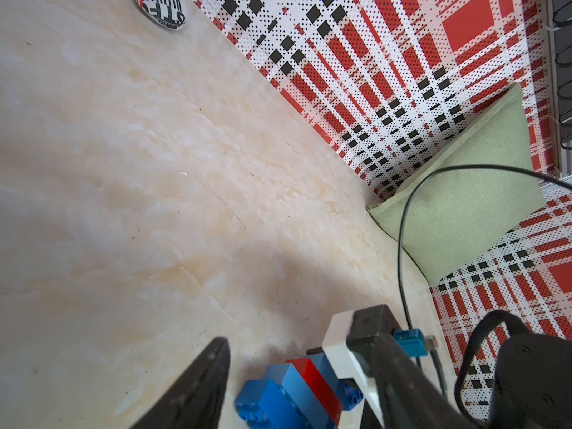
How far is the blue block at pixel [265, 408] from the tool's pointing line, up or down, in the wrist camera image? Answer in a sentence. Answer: In the gripper's own frame, the blue block at pixel [265, 408]'s up/down displacement from the approach line is 12.2 centimetres down.
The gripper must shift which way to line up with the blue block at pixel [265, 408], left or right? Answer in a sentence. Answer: Relative to the end effector, the blue block at pixel [265, 408] falls on the left.
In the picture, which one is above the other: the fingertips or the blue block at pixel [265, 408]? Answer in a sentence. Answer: In the picture, the fingertips are above the blue block at pixel [265, 408].
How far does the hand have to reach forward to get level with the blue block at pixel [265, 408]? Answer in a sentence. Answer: The forward offset of the blue block at pixel [265, 408] from the gripper's fingertips along the approach axis is 4.0 centimetres.
